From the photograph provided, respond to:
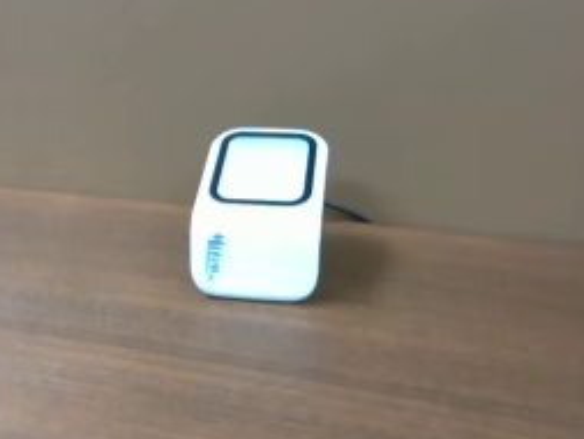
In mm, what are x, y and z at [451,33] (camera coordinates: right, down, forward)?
(117, -138, 574)

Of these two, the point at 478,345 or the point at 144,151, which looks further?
the point at 144,151

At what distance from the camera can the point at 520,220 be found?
620 mm

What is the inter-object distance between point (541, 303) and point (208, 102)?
12.15 inches

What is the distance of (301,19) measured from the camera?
59.3 cm

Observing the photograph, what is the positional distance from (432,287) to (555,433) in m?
0.16

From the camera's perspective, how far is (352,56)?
0.60 meters

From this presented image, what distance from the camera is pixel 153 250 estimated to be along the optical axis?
0.60 metres

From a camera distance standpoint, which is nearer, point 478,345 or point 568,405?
point 568,405

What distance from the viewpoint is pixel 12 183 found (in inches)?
28.24

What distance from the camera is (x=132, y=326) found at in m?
0.49

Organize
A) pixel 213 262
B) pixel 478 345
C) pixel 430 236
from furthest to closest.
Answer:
pixel 430 236
pixel 213 262
pixel 478 345

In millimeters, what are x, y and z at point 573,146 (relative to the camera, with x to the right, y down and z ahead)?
(211, -55, 588)

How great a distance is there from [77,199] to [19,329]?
0.23 metres

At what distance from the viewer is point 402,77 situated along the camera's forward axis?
0.59m

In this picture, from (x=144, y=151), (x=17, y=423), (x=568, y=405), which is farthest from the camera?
(x=144, y=151)

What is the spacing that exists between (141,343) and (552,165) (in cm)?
34.2

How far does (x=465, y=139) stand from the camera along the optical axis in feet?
1.98

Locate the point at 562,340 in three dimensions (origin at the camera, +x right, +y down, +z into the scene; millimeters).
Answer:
(169, 76, 484)

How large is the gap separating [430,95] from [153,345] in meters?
0.29

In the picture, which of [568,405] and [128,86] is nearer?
[568,405]

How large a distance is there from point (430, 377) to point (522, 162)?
230mm

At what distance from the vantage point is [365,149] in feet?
2.05
